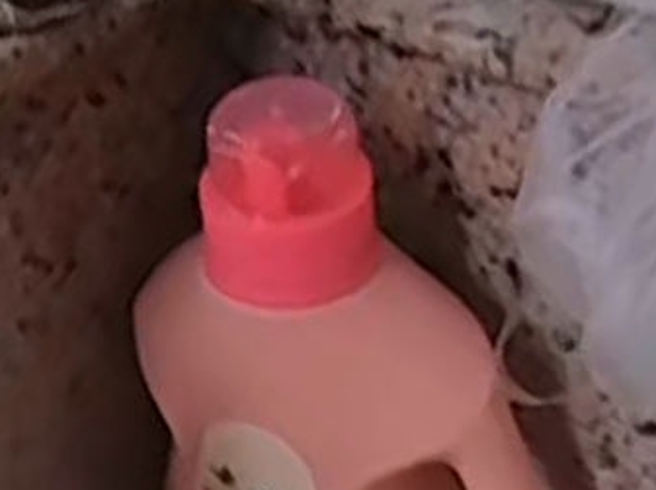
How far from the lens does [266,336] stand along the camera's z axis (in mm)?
548

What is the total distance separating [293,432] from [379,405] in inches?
1.28

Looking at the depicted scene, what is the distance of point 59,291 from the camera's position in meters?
0.590

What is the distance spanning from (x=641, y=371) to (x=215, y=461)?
0.177 m

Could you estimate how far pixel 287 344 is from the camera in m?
0.546

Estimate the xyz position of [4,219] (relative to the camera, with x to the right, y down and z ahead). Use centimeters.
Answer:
(-11.6, -0.9, 55.6)

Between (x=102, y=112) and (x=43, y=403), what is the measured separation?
116 millimetres

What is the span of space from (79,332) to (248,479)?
91 mm

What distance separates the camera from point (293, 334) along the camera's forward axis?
0.544 m

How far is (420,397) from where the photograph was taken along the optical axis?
1.800 feet

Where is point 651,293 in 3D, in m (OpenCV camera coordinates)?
(0.089, 0.014, 0.446)

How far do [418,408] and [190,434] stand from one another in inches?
3.52

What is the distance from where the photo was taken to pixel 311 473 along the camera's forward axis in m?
0.560

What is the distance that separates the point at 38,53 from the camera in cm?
53.4

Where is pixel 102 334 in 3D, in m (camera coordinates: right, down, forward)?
(-0.090, 0.036, 0.619)

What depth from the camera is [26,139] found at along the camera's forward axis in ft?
1.818

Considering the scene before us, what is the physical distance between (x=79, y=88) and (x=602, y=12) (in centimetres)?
18.3

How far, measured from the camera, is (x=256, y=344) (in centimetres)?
55.1
